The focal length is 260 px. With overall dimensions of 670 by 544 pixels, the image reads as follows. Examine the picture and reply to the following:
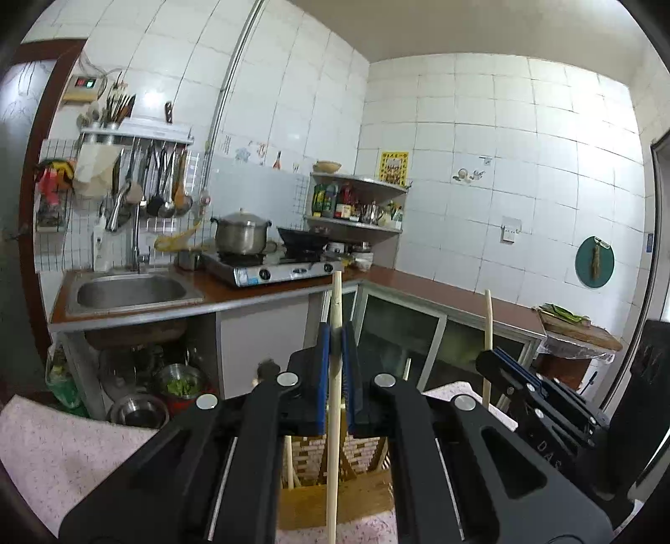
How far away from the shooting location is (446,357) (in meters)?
1.279

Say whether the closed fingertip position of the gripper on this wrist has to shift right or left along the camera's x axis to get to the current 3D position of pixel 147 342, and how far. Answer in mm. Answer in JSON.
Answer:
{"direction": "left", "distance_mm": 653}

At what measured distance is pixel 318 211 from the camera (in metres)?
1.876

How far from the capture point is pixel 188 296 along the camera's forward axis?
82.5 cm

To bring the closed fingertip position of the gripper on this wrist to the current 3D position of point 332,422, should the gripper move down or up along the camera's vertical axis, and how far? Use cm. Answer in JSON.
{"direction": "down", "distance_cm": 3.4}

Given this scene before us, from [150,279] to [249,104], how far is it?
112.4 cm

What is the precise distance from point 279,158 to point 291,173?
149mm

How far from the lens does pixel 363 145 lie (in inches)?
83.43

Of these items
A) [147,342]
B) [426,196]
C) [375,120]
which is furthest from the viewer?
[375,120]

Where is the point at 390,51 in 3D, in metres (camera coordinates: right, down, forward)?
(0.516, -1.980, 1.722)

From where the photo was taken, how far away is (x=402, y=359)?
4.702ft

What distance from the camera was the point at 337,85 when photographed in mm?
1765

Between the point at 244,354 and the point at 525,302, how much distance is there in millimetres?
1742

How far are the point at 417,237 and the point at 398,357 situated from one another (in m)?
0.920

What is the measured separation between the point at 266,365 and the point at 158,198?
0.946 m

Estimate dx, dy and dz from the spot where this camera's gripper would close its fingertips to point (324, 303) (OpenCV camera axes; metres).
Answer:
(-0.052, 0.149, 1.177)

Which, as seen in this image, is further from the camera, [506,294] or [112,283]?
[506,294]

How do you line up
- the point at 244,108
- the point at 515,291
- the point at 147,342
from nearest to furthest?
1. the point at 147,342
2. the point at 244,108
3. the point at 515,291

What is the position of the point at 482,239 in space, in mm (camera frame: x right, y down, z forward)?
(1025, -188, 1587)

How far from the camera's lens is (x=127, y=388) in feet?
2.655

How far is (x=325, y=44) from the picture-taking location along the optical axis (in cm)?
152.3

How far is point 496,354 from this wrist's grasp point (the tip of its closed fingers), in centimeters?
11.5

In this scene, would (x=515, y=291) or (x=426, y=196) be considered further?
(x=426, y=196)

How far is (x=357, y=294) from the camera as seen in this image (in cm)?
154.7

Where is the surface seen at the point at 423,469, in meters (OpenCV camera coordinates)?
(0.018, 0.041, 0.038)

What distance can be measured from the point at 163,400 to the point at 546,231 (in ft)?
7.640

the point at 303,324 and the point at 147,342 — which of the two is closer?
the point at 147,342
